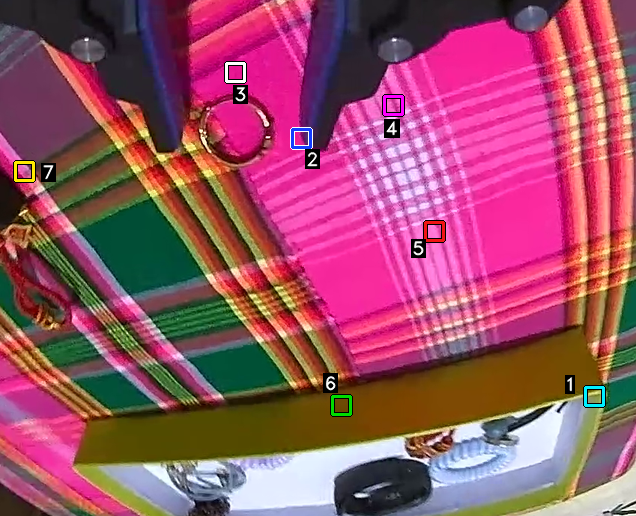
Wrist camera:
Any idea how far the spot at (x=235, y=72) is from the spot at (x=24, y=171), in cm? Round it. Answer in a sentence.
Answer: The estimated distance from the spot at (x=24, y=171) to the spot at (x=235, y=72) is 9 centimeters.
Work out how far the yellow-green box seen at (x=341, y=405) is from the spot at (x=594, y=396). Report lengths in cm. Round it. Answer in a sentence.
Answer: Between the yellow-green box seen at (x=341, y=405) and the spot at (x=594, y=396), the distance is 12 centimeters.
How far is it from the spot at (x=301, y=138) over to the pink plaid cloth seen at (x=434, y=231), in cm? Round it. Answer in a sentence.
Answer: The Euclidean distance from the spot at (x=301, y=138) to the pink plaid cloth seen at (x=434, y=231) measures 6 centimeters.
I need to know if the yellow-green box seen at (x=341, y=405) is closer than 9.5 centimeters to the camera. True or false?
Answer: False
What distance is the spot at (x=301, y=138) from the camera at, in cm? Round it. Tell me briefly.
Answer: The spot at (x=301, y=138) is at a depth of 12 centimeters.
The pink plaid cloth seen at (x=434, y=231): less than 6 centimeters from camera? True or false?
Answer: False
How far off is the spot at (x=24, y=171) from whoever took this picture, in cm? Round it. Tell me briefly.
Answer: The spot at (x=24, y=171) is at a depth of 14 centimeters.
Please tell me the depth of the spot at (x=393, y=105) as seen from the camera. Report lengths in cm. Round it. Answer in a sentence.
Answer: The z-distance from the camera to the spot at (x=393, y=105) is 12 centimeters.
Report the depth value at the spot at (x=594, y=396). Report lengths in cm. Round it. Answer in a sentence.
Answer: The spot at (x=594, y=396) has a depth from the camera of 17 centimeters.
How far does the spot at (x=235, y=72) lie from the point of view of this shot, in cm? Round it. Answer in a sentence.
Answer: The z-distance from the camera to the spot at (x=235, y=72) is 12 centimeters.
